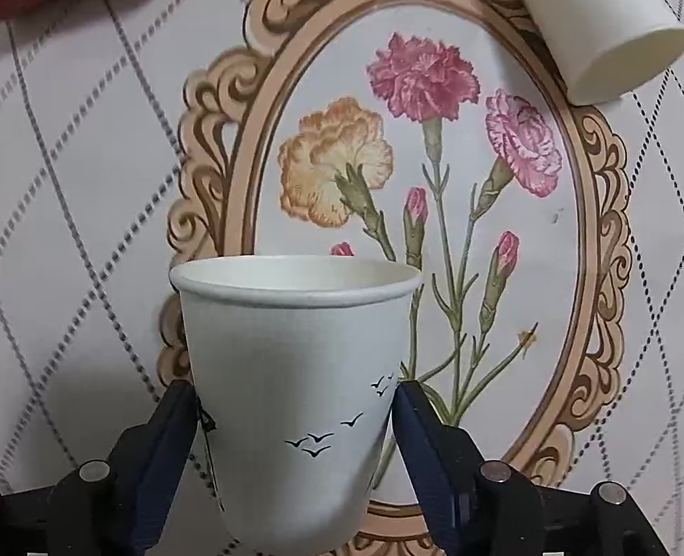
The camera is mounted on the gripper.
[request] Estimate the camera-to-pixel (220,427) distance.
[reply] 98 mm
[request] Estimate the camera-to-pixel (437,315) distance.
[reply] 165 mm
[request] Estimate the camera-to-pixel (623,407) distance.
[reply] 175 mm
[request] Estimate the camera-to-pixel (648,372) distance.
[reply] 177 mm
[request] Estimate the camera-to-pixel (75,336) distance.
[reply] 151 mm
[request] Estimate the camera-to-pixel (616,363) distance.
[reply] 174 mm
